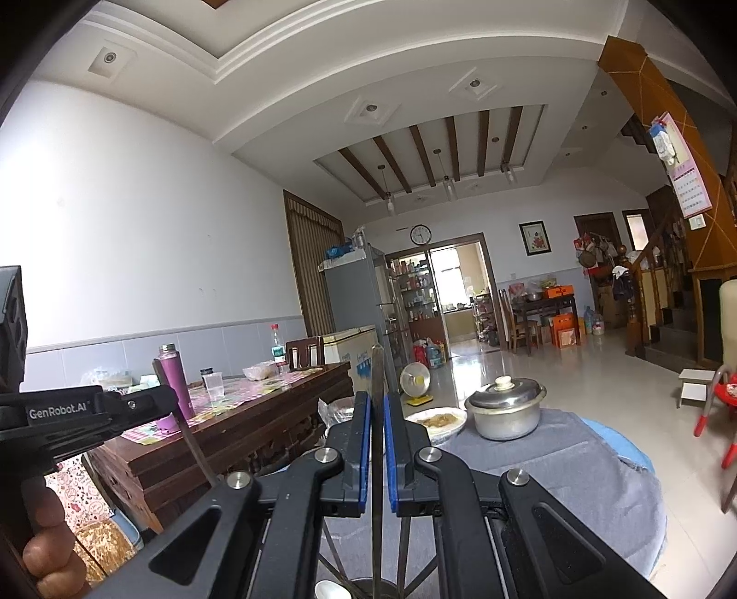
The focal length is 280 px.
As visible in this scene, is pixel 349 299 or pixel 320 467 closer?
pixel 320 467

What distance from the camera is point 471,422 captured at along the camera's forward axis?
2.493 feet

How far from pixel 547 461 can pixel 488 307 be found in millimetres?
4765

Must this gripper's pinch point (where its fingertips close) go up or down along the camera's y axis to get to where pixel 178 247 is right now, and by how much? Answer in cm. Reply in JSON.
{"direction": "up", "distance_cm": 54.0}

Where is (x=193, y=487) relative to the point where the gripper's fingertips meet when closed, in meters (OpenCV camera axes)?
(-0.375, 0.301, 0.298)

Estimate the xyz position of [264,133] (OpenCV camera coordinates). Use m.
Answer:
(-0.950, -1.663, 1.912)

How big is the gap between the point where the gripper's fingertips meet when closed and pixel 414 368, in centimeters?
279.5

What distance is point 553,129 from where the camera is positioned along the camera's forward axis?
2.273m

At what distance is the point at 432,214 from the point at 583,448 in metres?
4.825

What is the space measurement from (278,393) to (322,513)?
776 millimetres

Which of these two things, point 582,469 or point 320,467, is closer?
point 320,467

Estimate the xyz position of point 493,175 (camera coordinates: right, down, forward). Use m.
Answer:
(1.845, -2.298, 3.652)

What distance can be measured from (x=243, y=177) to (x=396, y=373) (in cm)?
268.2

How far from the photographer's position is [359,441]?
0.088 metres

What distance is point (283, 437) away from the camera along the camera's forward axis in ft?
2.457

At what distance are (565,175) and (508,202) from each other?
1.358m

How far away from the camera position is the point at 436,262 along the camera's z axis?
5.001 m

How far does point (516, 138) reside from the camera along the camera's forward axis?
2.654 metres

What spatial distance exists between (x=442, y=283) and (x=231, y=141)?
13.615 feet

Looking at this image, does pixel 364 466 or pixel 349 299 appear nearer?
pixel 364 466

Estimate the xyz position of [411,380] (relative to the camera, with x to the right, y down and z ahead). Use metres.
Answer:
(0.381, 0.568, 2.819)

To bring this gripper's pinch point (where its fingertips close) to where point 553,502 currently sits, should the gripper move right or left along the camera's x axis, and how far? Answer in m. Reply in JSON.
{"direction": "right", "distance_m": 0.047}

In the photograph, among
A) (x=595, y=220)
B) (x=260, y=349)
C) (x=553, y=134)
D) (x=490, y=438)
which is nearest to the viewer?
(x=490, y=438)

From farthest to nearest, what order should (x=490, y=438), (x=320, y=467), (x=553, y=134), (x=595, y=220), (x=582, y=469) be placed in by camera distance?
1. (x=595, y=220)
2. (x=553, y=134)
3. (x=490, y=438)
4. (x=582, y=469)
5. (x=320, y=467)

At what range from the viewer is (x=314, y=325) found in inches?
119.79

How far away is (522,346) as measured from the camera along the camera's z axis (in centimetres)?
423.3

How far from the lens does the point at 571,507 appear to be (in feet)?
0.976
